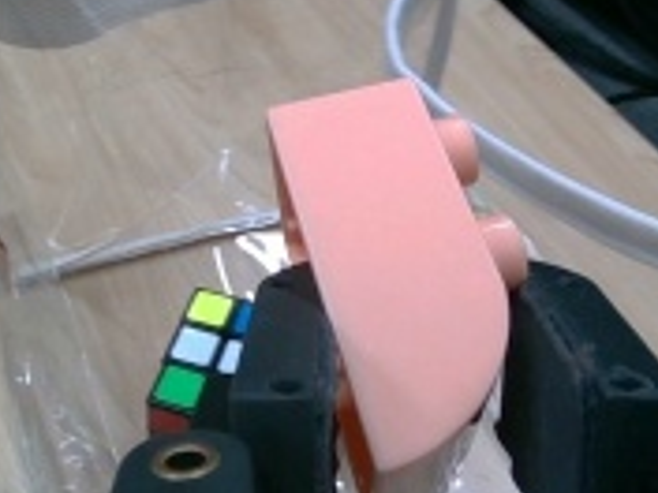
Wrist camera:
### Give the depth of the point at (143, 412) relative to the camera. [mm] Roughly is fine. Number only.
340

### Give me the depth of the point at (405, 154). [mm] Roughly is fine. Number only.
103

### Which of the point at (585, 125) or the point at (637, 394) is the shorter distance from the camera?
point at (637, 394)

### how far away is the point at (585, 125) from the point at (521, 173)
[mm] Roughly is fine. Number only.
367

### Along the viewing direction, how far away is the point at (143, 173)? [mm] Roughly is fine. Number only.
438

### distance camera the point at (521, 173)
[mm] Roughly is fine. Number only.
173

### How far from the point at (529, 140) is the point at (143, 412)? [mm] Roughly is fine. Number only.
287

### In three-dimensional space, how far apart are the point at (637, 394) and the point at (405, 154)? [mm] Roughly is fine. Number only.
44

